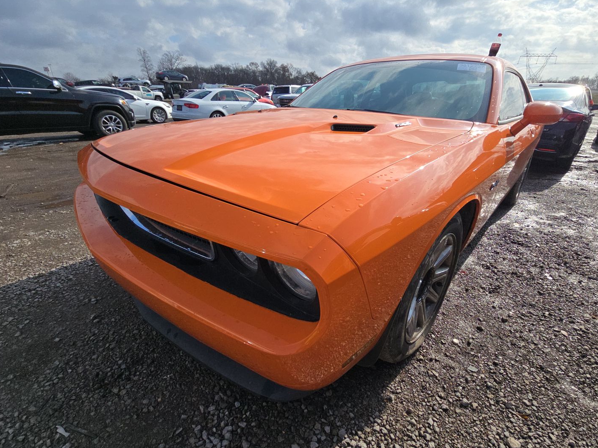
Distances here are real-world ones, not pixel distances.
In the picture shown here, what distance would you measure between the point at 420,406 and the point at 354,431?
0.34 m

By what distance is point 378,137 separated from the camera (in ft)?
5.15

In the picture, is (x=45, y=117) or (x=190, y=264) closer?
(x=190, y=264)

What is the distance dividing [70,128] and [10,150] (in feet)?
3.94

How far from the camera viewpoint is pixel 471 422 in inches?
54.1

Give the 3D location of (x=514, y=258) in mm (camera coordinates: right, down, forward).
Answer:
(1854, 301, 2765)

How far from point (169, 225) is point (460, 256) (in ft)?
8.34

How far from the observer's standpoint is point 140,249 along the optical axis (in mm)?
1399

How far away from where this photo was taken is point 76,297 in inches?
84.4

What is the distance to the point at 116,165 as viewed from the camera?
54.6 inches

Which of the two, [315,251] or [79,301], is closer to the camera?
[315,251]

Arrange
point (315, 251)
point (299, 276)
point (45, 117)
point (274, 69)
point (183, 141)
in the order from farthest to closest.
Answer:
point (274, 69), point (45, 117), point (183, 141), point (299, 276), point (315, 251)

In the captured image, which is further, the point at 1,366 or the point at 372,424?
the point at 1,366

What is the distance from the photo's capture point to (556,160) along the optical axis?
5.37 meters

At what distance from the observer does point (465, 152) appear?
1558 millimetres

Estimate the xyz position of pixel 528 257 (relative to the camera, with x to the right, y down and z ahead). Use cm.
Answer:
(199, 29, 279)

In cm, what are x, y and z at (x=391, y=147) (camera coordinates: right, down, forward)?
(40, -33, 143)

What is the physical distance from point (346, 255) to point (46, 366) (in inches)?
66.0

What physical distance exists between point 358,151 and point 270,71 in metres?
71.9

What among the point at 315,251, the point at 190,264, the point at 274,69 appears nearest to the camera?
the point at 315,251

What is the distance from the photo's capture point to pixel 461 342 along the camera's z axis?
1.82 m

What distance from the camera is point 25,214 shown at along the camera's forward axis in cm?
349

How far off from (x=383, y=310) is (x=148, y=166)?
1025mm
